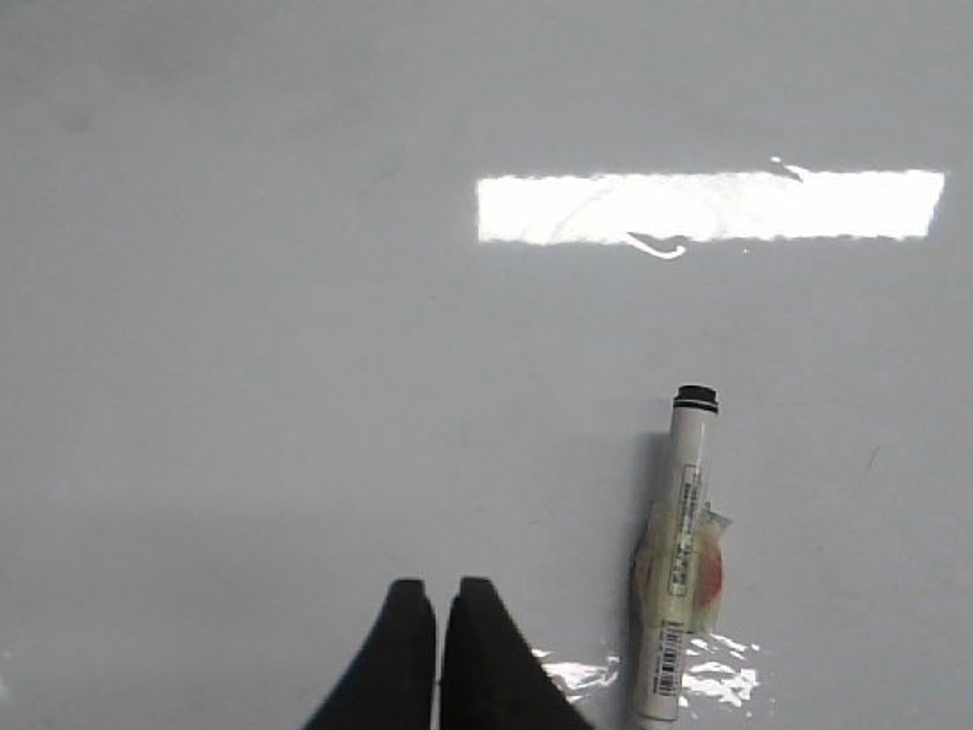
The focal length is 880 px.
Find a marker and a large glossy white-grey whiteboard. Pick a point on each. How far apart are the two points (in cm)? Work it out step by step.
Marker: pixel (668, 548), depth ≈ 29.6 cm
Large glossy white-grey whiteboard: pixel (213, 379), depth ≈ 32.7 cm
Gap in the image plane ≈ 17.1 cm
Depth gap = 32.7 − 29.6 = 3.1 cm
Distance = √(gap in the image plane² + depth gap²) = √(17.1² + 3.1²) = 17.4 cm
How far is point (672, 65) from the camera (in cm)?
35.0
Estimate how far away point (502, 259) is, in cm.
33.6
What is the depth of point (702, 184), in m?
0.34
